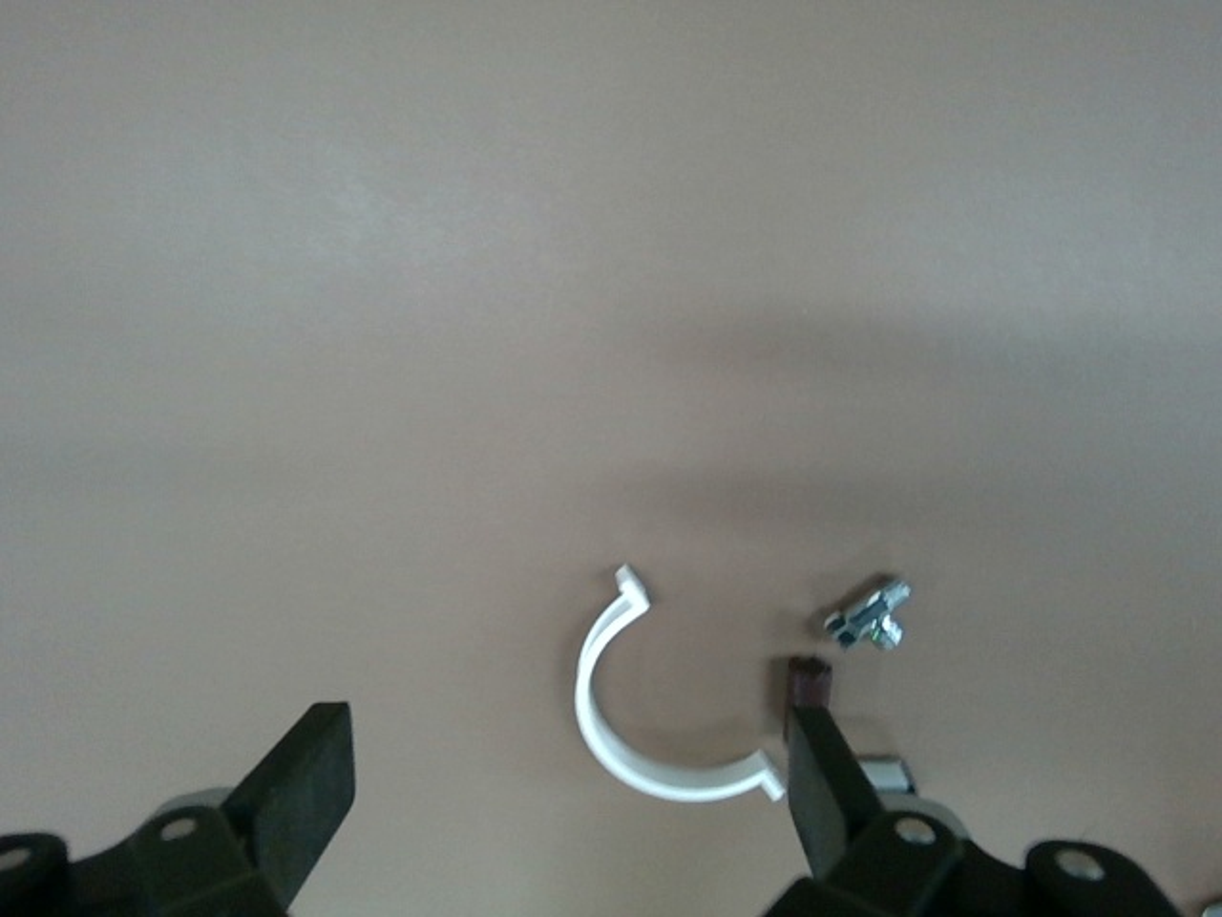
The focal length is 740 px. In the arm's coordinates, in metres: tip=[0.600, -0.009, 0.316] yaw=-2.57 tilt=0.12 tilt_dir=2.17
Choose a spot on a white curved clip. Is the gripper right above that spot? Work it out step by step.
White curved clip: at (604, 740)
Spot straight below the gripper: (598, 459)
Offset right in the picture ≈ -0.001 m
Offset up in the picture ≈ -0.199 m
Picture right, in the arm's axes = (cos(yaw), sin(yaw)) = (cos(-2.57), sin(-2.57)) = (-0.841, -0.541)
Picture up, in the arm's axes = (-sin(yaw), cos(yaw)) = (0.541, -0.841)
Move = offset right × picture right + offset up × picture up = -0.001 × (-0.841, -0.541) + (-0.199) × (0.541, -0.841) = (-0.107, 0.168) m
Goal = tip + move = (0.600, -0.009) + (-0.107, 0.168) = (0.493, 0.159) m
Distance to move = √((-0.107)² + 0.168²) = 0.199 m
Lined up (within 0.02 m)? 0.199 ≥ 0.02, so no
